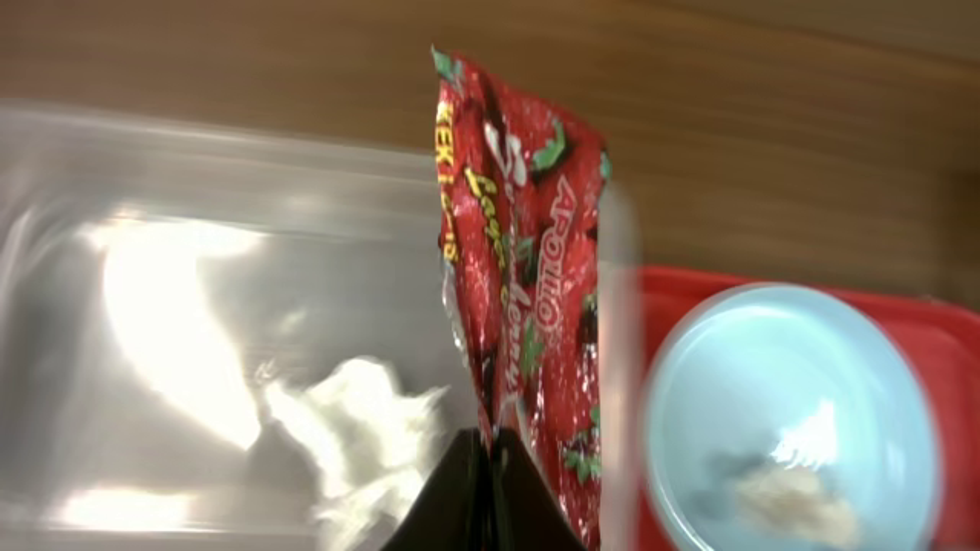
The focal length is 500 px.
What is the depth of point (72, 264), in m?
0.270
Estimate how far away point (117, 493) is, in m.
0.252
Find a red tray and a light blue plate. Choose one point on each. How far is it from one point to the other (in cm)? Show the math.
Red tray: pixel (934, 328), depth ≈ 33.6 cm
Light blue plate: pixel (784, 384), depth ≈ 31.1 cm
Difference across the image ≈ 12.2 cm
Depth difference = 33.6 − 31.1 = 2.5 cm
Distance = √(difference across the image² + depth difference²) = √(12.2² + 2.5²) = 12.5 cm
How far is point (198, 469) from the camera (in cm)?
25.9
